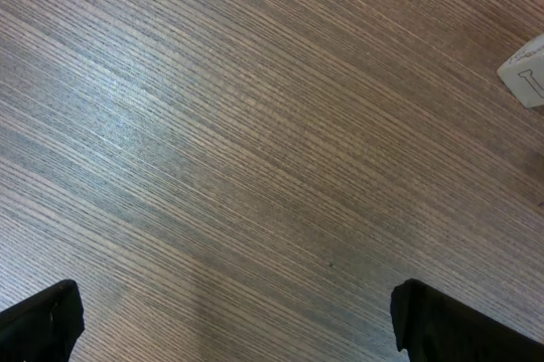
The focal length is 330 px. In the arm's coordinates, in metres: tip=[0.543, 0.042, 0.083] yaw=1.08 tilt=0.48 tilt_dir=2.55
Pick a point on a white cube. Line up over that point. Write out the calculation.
White cube: pixel (531, 73)
Where the gripper would land: (232, 243)
Offset right in the picture ≈ 0.161 m
Offset up in the picture ≈ 0.096 m
Picture right, in the arm's axes = (cos(yaw), sin(yaw)) = (cos(1.08), sin(1.08)) = (0.471, 0.882)
Picture up, in the arm's axes = (-sin(yaw), cos(yaw)) = (-0.882, 0.471)
Move = offset right × picture right + offset up × picture up = 0.161 × (0.471, 0.882) + 0.096 × (-0.882, 0.471) = (-0.009, 0.187) m
New position = tip + move = (0.543, 0.042) + (-0.009, 0.187) = (0.534, 0.229) m
Distance to move = √((-0.009)² + 0.187²) = 0.187 m
Lined up to begin with (within 0.02 m)? 0.187 ≥ 0.02, so no
